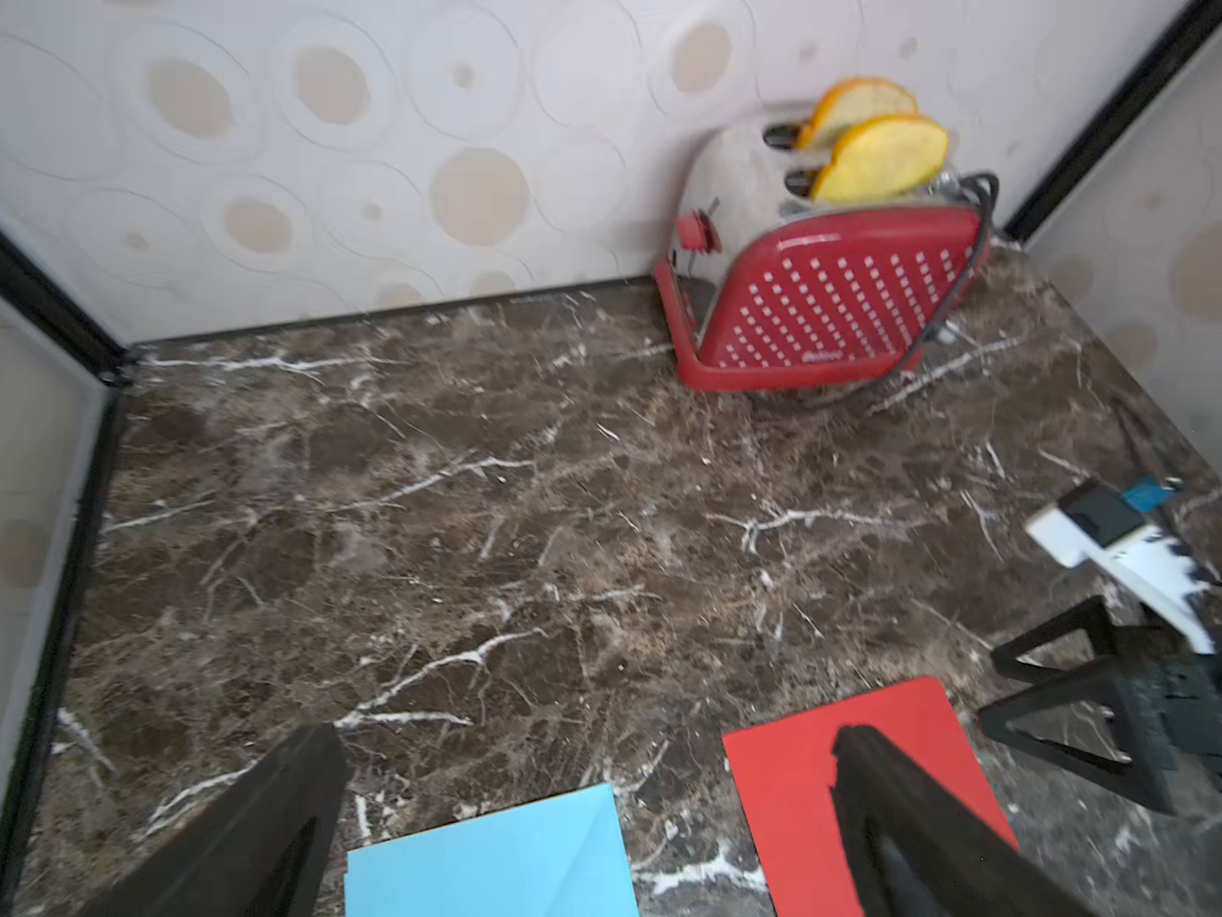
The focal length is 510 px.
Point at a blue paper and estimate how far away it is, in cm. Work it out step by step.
Location: (532, 861)
Edge pixels: (357, 850), (624, 850)
Span in the image = 624 − 357 = 267 px
Real span ≈ 18.7 cm
Distance from the camera = focal length × real span / span in the image = 510 × 18.7 / 267 = 35.7 cm
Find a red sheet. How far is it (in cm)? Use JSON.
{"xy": [782, 759], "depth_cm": 39.2}
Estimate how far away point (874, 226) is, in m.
0.406
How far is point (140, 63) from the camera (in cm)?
38.9
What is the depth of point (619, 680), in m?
0.414
